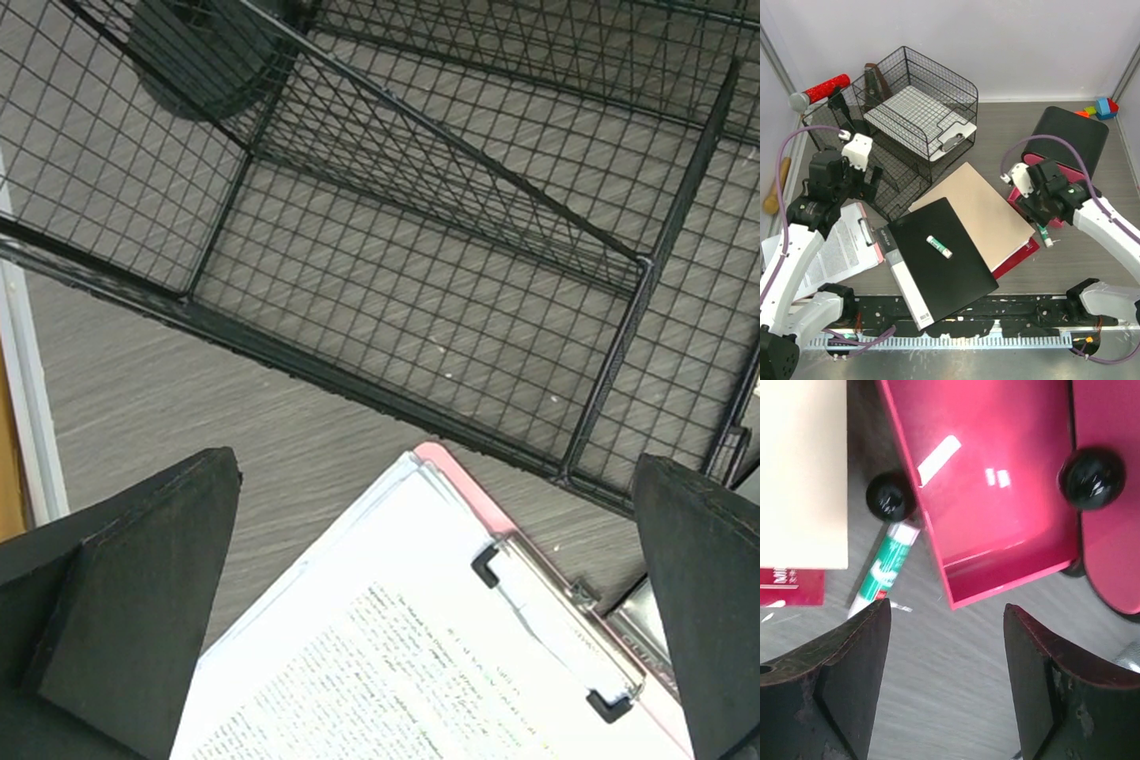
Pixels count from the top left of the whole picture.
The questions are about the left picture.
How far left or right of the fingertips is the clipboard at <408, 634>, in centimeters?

1.5 centimeters left

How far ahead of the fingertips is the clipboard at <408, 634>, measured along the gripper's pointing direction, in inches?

1.6 inches

